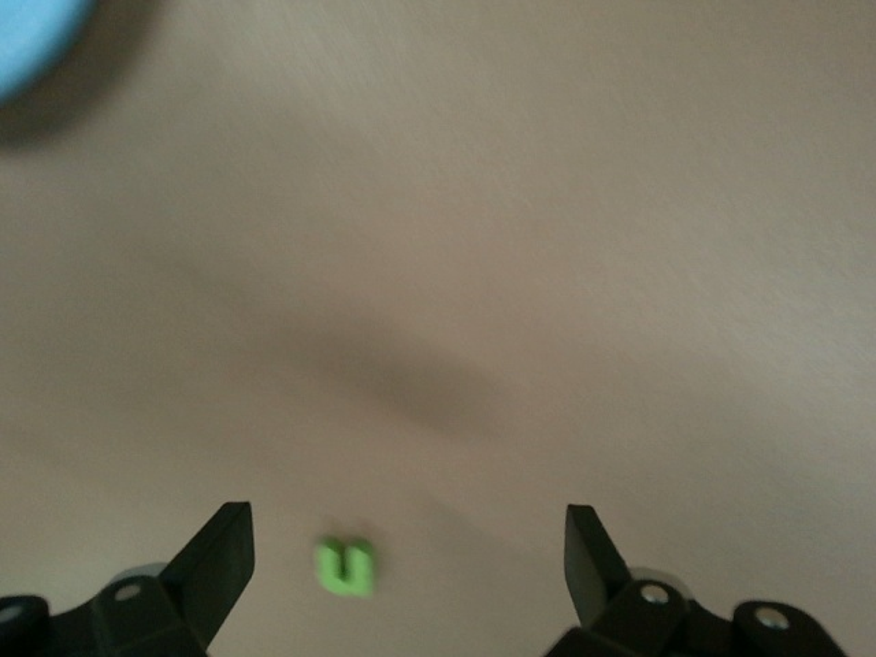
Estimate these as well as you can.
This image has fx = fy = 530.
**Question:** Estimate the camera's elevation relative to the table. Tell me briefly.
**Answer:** The camera is at 212 mm.

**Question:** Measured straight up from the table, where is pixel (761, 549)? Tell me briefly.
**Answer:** It's 0 mm up.

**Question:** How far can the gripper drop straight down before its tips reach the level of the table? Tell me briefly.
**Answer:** I'd estimate 66 mm.

